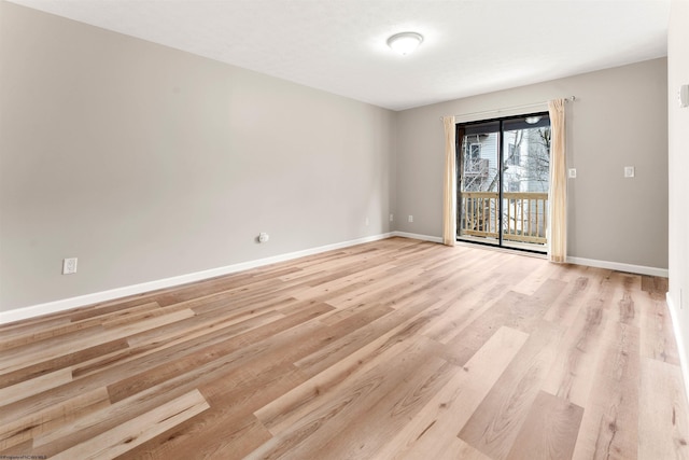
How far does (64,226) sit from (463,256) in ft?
15.0

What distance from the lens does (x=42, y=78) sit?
2.45 m

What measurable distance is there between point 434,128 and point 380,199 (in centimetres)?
158

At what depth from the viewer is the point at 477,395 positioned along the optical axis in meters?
1.50

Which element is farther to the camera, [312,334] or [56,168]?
[56,168]

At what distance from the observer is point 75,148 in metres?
2.61

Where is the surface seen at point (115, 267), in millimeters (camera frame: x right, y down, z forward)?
(-2156, 355, 2852)

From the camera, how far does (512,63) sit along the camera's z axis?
139 inches

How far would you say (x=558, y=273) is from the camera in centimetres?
361

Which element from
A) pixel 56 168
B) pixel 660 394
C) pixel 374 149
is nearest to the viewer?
pixel 660 394

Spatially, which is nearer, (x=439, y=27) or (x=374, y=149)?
(x=439, y=27)

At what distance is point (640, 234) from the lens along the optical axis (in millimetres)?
3561

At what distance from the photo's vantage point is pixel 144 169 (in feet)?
9.76

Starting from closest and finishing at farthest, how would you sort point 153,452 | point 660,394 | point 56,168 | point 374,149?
point 153,452
point 660,394
point 56,168
point 374,149

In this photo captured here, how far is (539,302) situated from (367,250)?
8.49 ft

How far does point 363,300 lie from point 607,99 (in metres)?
3.87

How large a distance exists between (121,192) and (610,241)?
218 inches

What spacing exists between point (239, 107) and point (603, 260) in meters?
4.92

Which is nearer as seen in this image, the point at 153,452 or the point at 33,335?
the point at 153,452

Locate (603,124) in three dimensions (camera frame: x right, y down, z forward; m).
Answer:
(3.19, -1.30, 3.73)

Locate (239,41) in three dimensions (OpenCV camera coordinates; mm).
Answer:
(-1040, -1867, 2998)

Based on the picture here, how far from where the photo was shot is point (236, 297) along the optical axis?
2863 millimetres

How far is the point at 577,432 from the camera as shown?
1271 millimetres
